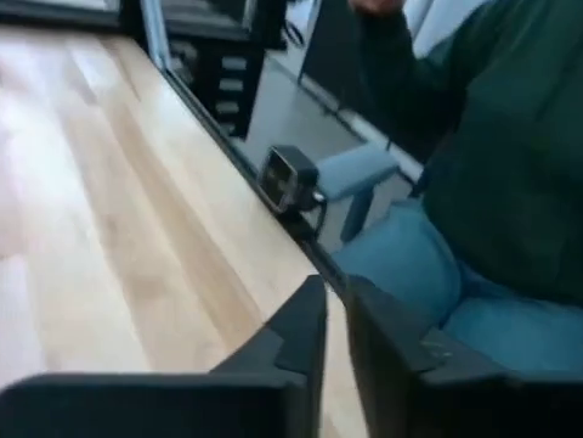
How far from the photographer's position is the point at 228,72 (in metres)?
0.725

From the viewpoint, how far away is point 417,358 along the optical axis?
0.062 metres

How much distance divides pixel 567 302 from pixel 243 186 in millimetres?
405

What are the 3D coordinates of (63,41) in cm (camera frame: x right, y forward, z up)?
(-30.6, 53.3, 23.7)

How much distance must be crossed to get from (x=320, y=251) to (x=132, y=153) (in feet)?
0.656

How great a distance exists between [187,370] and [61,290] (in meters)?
0.094

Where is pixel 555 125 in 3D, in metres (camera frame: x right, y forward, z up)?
(0.280, 0.406, 0.098)

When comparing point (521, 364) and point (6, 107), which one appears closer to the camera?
point (6, 107)

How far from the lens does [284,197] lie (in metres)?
0.338

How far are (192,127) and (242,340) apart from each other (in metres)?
0.279

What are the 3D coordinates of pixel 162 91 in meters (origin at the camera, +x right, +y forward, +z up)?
(-0.162, 0.497, 0.159)

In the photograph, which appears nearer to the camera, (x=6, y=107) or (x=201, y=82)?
(x=6, y=107)

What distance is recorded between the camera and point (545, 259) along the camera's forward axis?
0.447 meters

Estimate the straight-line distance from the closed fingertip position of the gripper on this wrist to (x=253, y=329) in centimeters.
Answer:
16.3

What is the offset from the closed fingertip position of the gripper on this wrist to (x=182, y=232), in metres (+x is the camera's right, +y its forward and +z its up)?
(-0.098, 0.202, 0.009)

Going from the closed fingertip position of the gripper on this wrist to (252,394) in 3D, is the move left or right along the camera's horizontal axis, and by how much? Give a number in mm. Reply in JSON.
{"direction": "left", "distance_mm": 16}

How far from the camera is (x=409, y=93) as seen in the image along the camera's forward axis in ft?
1.844

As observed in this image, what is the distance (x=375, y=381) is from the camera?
0.249 feet

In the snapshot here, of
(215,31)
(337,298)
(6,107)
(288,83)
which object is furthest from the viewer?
(288,83)

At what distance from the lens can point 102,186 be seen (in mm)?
328

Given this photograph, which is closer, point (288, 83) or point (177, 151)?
point (177, 151)

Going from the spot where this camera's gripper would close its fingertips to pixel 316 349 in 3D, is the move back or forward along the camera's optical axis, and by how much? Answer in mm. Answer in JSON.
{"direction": "back", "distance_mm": 42}

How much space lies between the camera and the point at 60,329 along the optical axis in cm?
22.5

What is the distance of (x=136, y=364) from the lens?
0.723ft

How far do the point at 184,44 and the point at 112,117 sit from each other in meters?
0.309

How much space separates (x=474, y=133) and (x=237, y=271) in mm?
356

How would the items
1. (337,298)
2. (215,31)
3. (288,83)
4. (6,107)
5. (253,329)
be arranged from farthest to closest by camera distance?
(288,83) > (215,31) > (6,107) > (337,298) > (253,329)
